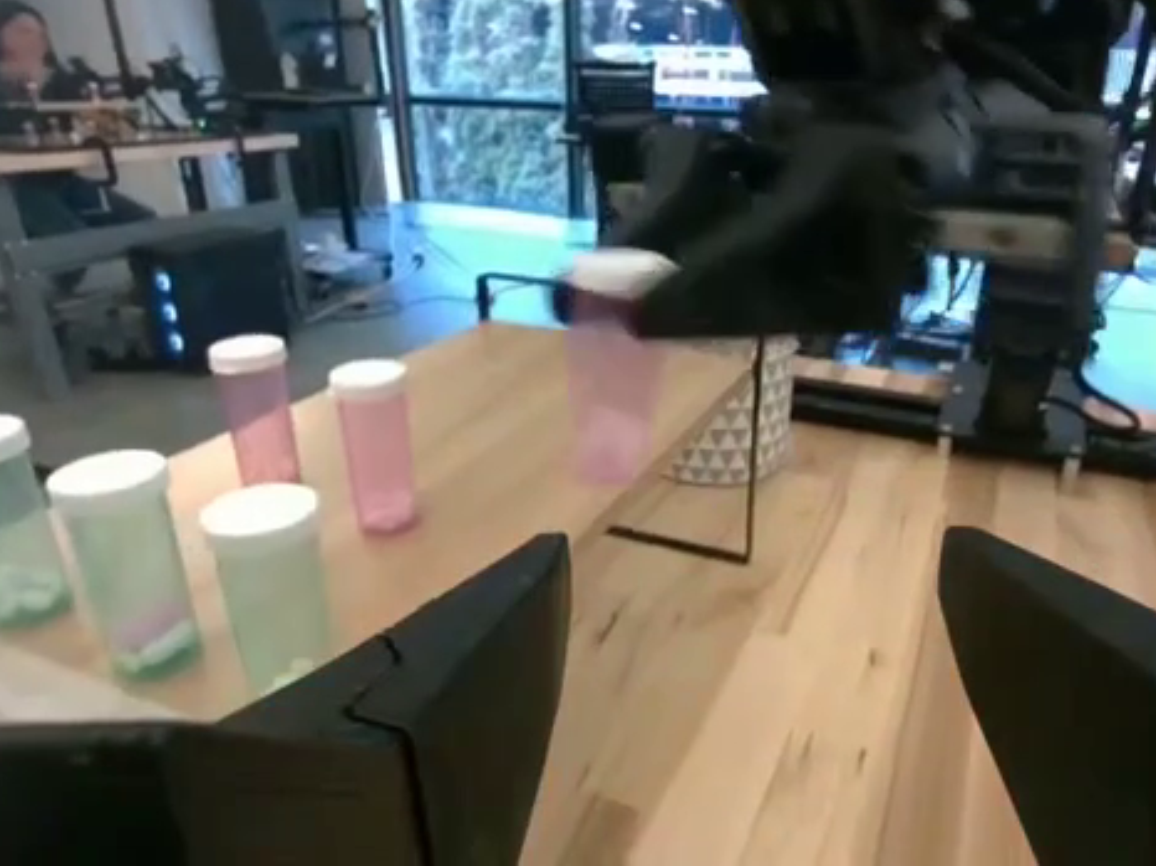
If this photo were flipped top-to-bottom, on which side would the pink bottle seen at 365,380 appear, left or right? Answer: left
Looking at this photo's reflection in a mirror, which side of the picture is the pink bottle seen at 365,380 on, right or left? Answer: right
